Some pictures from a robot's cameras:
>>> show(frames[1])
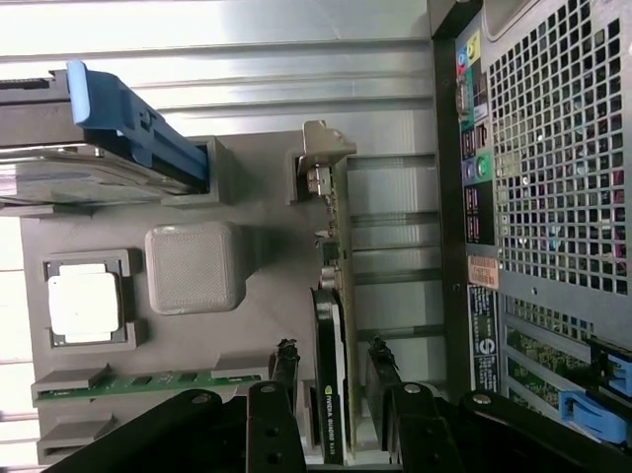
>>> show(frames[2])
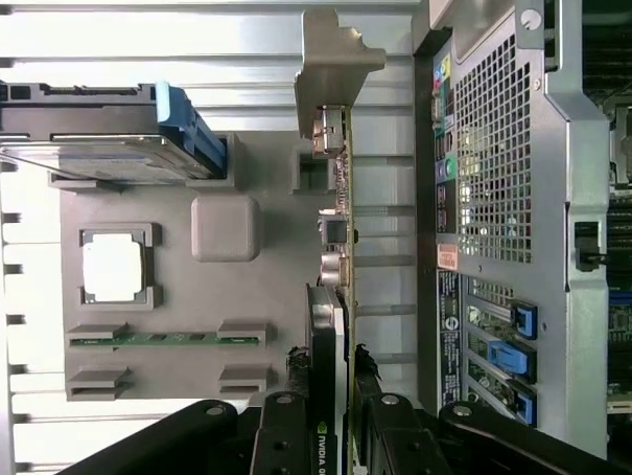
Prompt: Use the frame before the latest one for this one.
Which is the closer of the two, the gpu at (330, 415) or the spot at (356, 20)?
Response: the gpu at (330, 415)

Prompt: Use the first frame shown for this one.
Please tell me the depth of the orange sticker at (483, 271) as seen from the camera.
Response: about 231 mm

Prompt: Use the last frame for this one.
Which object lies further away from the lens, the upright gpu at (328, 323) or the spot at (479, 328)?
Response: the spot at (479, 328)

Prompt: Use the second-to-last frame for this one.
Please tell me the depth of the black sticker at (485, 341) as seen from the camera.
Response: about 256 mm

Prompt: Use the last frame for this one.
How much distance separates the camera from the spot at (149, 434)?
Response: about 87 mm

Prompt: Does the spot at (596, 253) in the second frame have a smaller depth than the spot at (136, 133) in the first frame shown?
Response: no

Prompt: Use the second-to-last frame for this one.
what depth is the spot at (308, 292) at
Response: about 264 mm

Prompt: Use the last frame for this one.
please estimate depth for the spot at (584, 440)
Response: about 165 mm

